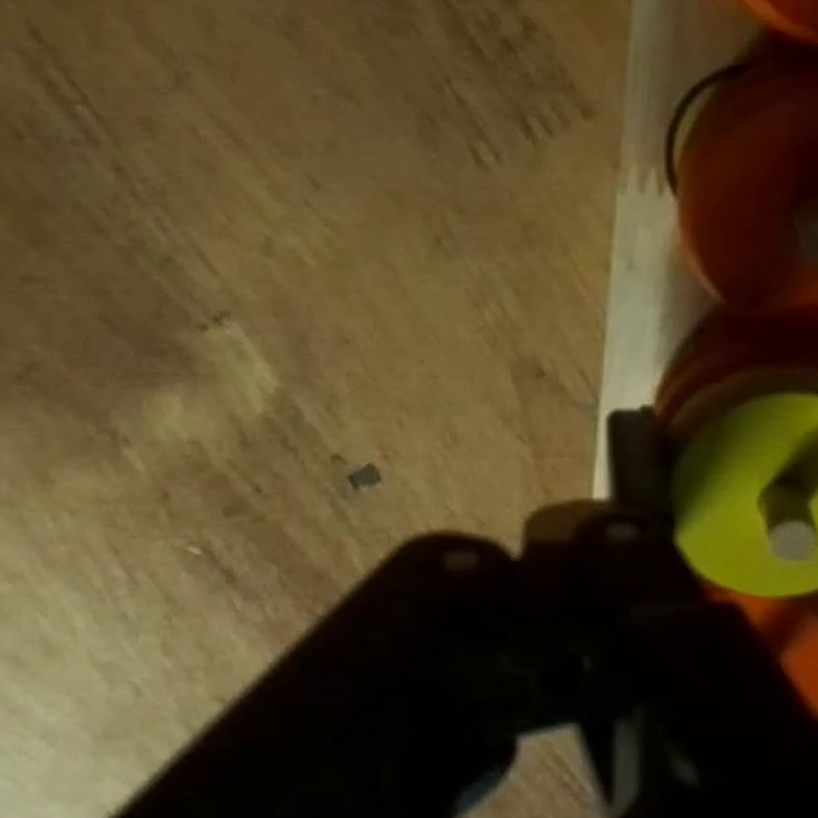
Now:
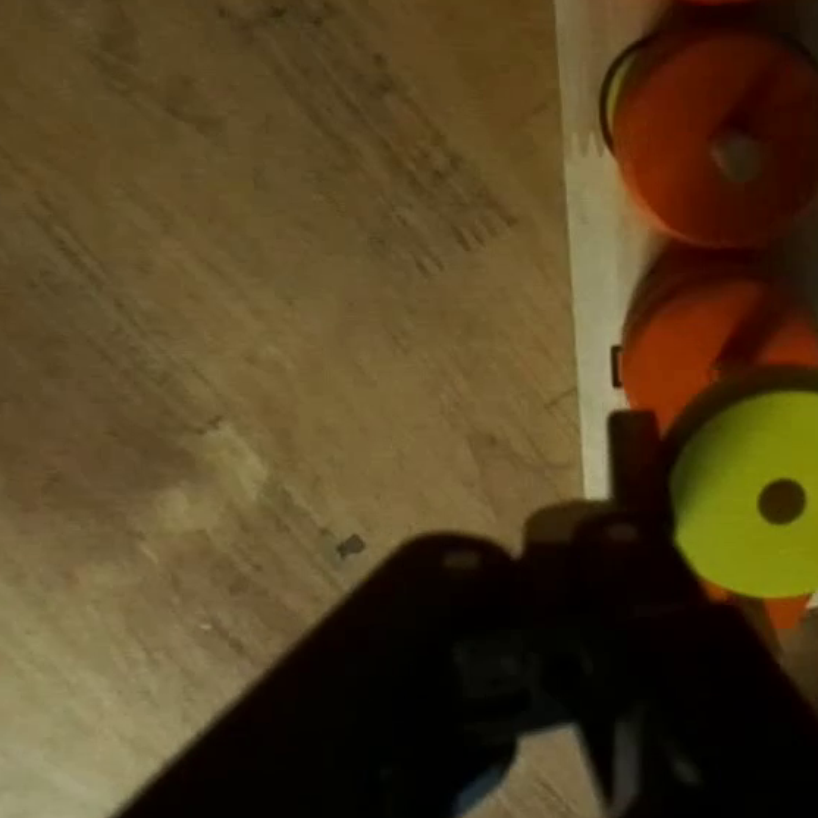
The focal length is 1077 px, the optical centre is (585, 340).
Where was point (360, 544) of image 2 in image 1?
[375, 475]
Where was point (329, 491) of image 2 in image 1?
[346, 410]
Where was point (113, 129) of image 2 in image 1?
out of view
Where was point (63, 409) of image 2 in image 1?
[46, 285]
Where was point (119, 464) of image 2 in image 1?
[107, 356]
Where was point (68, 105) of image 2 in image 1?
out of view
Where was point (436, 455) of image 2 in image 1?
[473, 382]
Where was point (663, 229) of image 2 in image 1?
moved
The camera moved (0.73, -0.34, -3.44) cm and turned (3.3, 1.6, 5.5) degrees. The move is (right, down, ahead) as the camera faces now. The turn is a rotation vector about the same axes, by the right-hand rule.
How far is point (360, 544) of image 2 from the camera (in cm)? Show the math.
Match in image 1: (375, 475)
Lens distortion: small
Without the rotation = (375, 475) rotated by (-3.3, -1.6, -5.5) degrees = (359, 561)
Shift in y = 561 − 544 = 17 px
Pixels from centre = 561 − 340 = 221 px
Depth = (focal length × move down − pixels from centre × move ahead) / shift = (1077 × (-0.34) − 221 × (-3.44)) / 17 = (-366.18 − (-760.24)) / 17 = 394.06 / 17 = 23.2 cm
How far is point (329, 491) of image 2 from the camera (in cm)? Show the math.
Match in image 1: (346, 410)
Lens distortion: small
Without the rotation = (346, 410) rotated by (-3.3, -1.6, -5.5) degrees = (324, 498)
Shift in y = 498 − 491 = 7 px, too small to triangulate
Depth ≈ 23.1 cm
